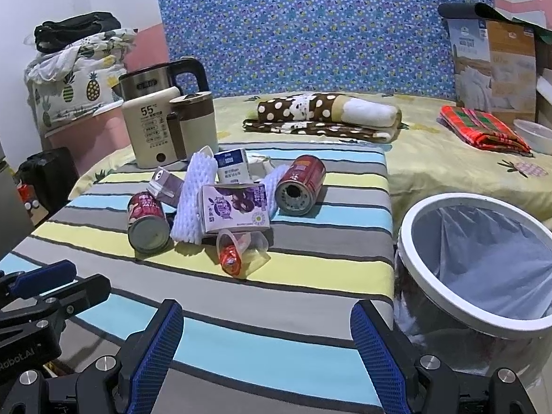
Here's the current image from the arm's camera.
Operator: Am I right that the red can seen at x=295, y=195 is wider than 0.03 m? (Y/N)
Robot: Y
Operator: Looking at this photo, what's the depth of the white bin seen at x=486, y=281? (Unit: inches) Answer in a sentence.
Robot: The white bin seen at x=486, y=281 lies at roughly 13.1 in from the camera.
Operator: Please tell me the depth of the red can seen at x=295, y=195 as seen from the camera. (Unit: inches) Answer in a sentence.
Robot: The distance between the lens and the red can seen at x=295, y=195 is 13.6 in.
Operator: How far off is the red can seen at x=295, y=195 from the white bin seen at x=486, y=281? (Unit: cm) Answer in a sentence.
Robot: The vector from the white bin seen at x=486, y=281 to the red can seen at x=295, y=195 has a length of 31.8 cm.
